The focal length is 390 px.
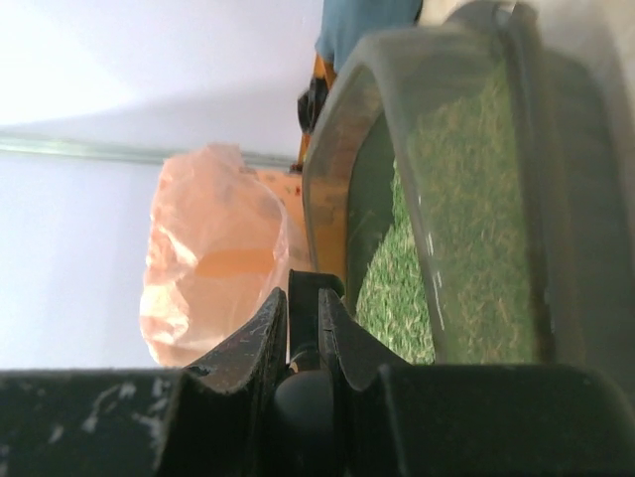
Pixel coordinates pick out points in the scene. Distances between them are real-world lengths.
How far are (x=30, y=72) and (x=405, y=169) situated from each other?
0.845 metres

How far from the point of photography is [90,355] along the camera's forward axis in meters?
0.844

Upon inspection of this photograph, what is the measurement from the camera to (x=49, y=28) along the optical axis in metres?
0.619

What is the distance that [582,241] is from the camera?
15.7 cm

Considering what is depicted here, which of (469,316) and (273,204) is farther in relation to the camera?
(273,204)

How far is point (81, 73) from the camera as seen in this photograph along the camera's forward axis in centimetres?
71.6

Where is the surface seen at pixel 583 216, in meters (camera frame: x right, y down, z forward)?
(0.111, -0.011, 0.160)

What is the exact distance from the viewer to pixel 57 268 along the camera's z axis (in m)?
0.878

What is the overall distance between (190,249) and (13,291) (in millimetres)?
778

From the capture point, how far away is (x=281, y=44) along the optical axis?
25.84 inches

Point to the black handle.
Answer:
(305, 290)

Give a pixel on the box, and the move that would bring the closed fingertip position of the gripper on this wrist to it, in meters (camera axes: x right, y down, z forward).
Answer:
(447, 199), offset (0.052, -0.036, -0.005)

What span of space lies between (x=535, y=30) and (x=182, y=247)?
281mm

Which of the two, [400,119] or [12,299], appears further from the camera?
[12,299]

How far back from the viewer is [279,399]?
0.258 feet

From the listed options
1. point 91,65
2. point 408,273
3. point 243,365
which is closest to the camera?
point 243,365

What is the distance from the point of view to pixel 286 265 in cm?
34.1

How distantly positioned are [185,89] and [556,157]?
76.8 centimetres

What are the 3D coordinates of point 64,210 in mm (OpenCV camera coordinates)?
(-600, -75, 915)
